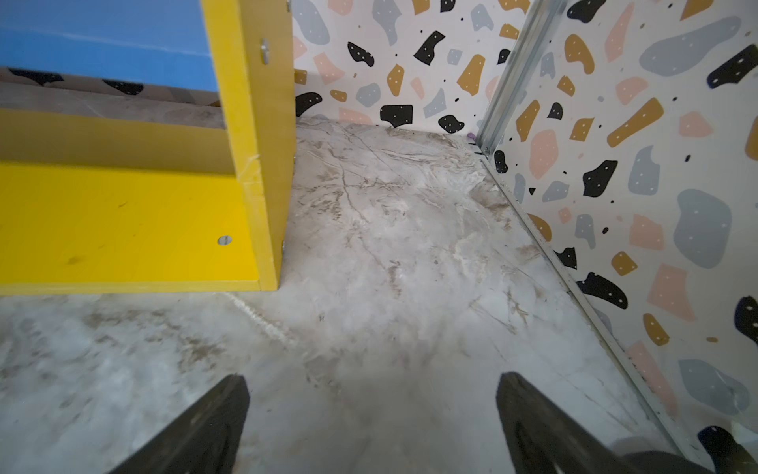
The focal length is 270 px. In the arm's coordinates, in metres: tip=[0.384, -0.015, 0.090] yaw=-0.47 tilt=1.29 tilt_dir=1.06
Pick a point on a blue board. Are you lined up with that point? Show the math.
Blue board: pixel (132, 40)
Spot straight below the gripper: (353, 442)
Error right in the image ≈ -0.100 m
Error up in the image ≈ 0.077 m
Image right, in the arm's axes = (cos(yaw), sin(yaw)) = (cos(-0.47), sin(-0.47)) = (0.892, -0.453)
Image up, in the arm's axes = (-sin(yaw), cos(yaw)) = (0.453, 0.892)
Move = error right × image right + error up × image up = -0.100 × (0.892, -0.453) + 0.077 × (0.453, 0.892) = (-0.054, 0.114) m
Goal = tip + move = (0.384, -0.015) + (-0.054, 0.114) = (0.330, 0.099) m
Length of the move = √((-0.054)² + 0.114²) = 0.126 m
Lined up (within 0.02 m)? 0.126 ≥ 0.02, so no
